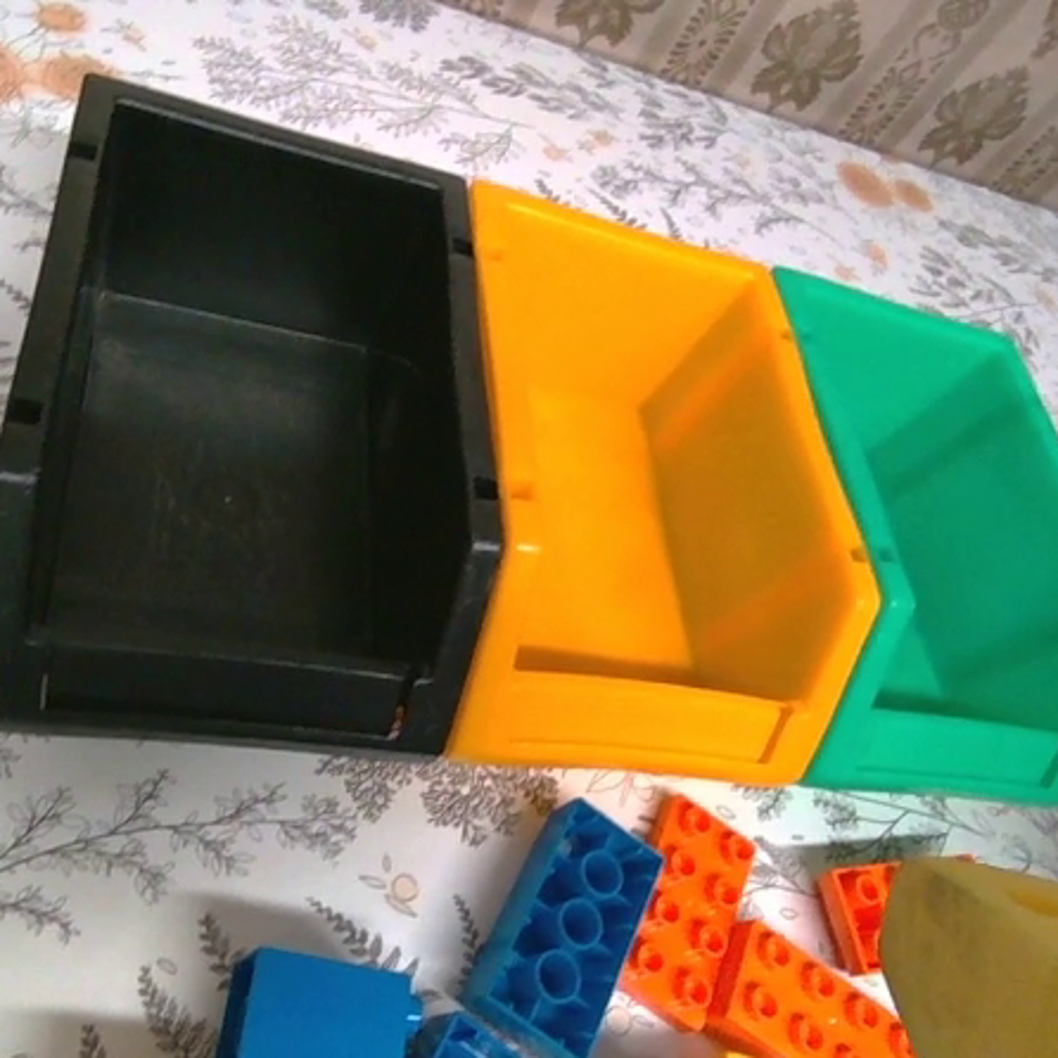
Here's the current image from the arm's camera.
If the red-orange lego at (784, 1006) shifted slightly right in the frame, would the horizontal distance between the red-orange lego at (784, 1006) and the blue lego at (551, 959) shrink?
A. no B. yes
A
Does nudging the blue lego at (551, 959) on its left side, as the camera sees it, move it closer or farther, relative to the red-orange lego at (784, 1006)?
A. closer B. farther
A
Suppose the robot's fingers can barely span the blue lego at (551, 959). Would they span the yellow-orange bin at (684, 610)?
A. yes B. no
B
